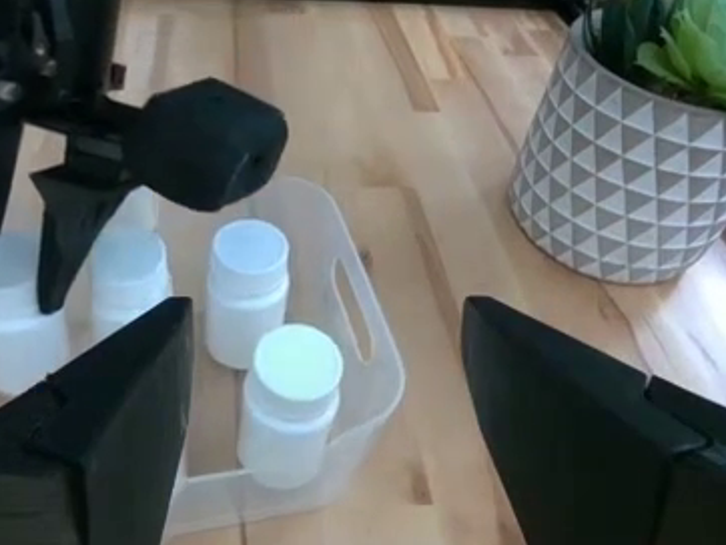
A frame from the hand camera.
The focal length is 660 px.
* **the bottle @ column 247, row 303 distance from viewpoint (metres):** 0.298
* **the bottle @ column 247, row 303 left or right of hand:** left
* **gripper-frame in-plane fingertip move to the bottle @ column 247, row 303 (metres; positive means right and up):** [-0.026, -0.085]
